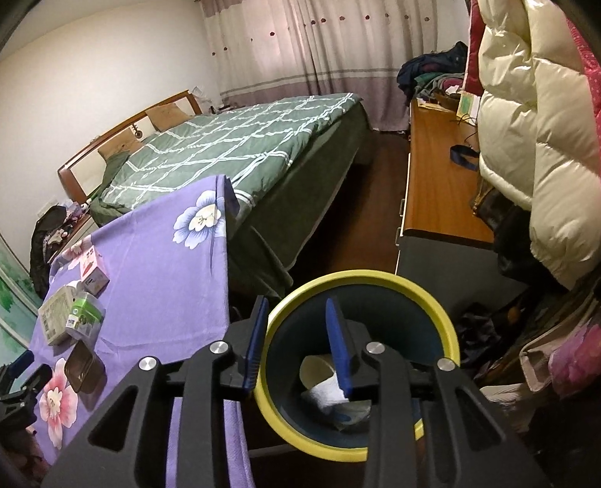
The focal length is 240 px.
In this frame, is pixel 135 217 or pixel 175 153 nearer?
pixel 135 217

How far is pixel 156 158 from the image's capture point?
165.4cm

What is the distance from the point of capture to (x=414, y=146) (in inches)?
32.41

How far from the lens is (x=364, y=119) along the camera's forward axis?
5.812ft

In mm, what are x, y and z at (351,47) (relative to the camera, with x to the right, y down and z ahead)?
(575, -2151, 1877)

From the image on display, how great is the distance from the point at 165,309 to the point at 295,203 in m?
0.738

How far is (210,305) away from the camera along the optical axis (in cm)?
24.7

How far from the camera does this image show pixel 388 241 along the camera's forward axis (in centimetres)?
129.1

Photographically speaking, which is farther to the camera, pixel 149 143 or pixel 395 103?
pixel 395 103

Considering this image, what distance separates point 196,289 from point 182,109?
2.962 metres

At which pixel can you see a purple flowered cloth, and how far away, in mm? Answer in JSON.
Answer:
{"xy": [163, 270], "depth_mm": 311}

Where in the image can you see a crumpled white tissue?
(323, 396)

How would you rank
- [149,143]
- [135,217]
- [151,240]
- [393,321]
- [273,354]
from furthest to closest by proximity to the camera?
[149,143] → [135,217] → [151,240] → [393,321] → [273,354]

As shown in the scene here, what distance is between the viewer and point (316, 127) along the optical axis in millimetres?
1153

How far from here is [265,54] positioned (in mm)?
2260

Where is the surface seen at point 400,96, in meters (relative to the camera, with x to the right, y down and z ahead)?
(1.088, -1.587, 2.023)

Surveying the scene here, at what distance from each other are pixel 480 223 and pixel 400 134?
2322 millimetres

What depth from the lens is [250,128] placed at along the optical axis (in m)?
1.432

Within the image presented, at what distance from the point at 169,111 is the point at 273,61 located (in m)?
1.414
